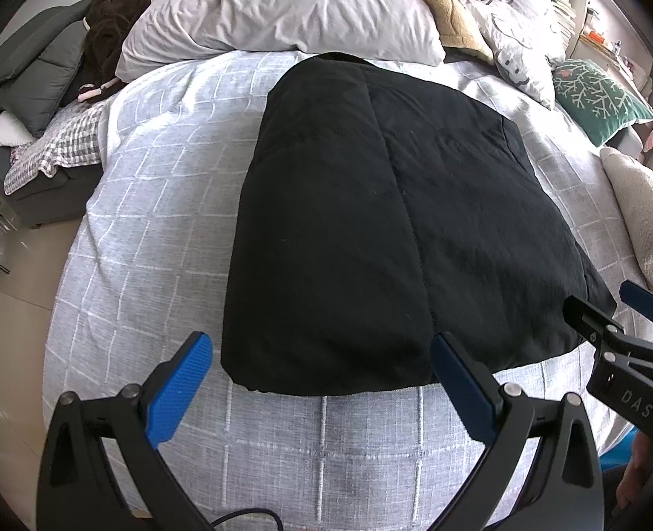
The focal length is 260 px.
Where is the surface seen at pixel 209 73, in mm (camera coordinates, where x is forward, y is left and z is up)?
(378, 232, 381)

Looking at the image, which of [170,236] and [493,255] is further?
[170,236]

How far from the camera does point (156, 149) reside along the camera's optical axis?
1.001 feet

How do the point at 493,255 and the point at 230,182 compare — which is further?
the point at 230,182

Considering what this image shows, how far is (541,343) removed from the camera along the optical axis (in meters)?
0.135

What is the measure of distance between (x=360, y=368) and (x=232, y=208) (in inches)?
7.78

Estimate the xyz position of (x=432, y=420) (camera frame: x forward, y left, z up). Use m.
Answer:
(0.164, -0.083, -0.119)

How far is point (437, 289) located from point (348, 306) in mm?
56

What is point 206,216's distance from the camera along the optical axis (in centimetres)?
24.4

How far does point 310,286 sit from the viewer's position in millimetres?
141

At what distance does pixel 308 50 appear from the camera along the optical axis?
407 millimetres

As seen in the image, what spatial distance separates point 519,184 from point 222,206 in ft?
0.932

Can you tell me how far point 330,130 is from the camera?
17.9cm

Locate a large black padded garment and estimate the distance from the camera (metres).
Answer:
(391, 230), 0.155 metres

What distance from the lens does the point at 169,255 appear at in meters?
0.224

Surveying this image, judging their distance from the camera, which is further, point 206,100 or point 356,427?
point 206,100

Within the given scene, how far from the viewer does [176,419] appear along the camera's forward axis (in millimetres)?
70

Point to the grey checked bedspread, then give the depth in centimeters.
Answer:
(161,230), 23.7 centimeters

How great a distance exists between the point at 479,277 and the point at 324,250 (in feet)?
0.334
